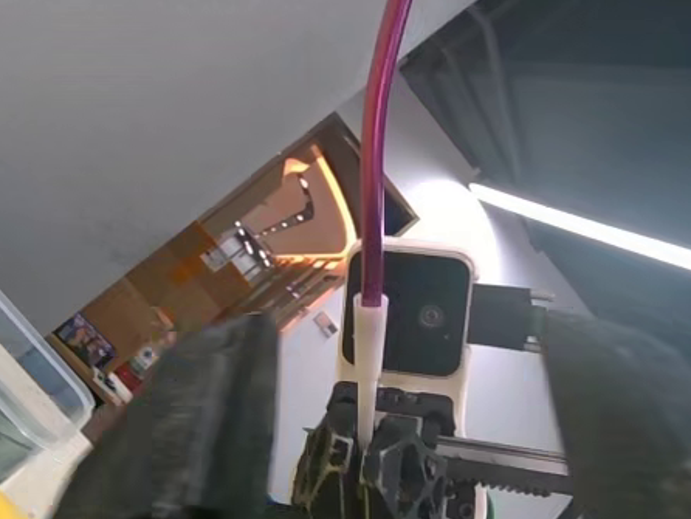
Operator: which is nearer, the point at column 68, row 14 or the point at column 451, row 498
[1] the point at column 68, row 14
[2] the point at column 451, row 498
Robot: 2
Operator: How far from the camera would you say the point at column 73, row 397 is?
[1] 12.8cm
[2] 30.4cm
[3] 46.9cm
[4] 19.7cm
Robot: 3
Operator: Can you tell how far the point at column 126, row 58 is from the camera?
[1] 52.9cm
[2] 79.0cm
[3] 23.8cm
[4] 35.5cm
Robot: 2
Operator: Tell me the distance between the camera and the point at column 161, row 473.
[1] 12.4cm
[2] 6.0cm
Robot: 2
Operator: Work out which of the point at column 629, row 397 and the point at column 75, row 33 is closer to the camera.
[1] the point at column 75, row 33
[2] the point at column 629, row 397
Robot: 2
